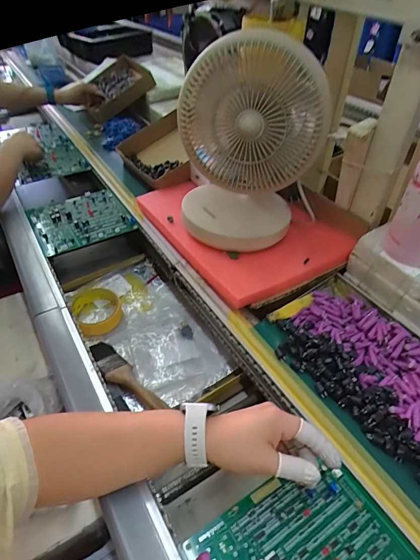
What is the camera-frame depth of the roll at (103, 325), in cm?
65.0
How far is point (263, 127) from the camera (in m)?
0.491
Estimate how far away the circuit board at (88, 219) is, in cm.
73.2
